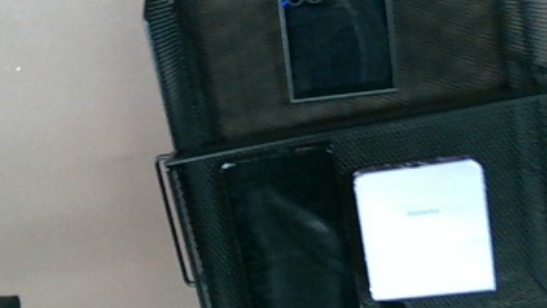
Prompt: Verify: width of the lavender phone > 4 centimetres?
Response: yes

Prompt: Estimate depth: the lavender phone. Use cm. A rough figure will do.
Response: 36 centimetres

